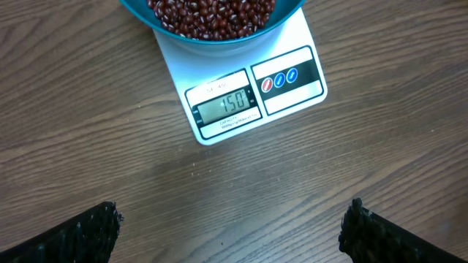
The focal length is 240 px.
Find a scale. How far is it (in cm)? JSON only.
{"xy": [244, 86], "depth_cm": 24.8}
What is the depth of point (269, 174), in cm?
27.3
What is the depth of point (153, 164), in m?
0.264
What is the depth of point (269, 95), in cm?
25.2
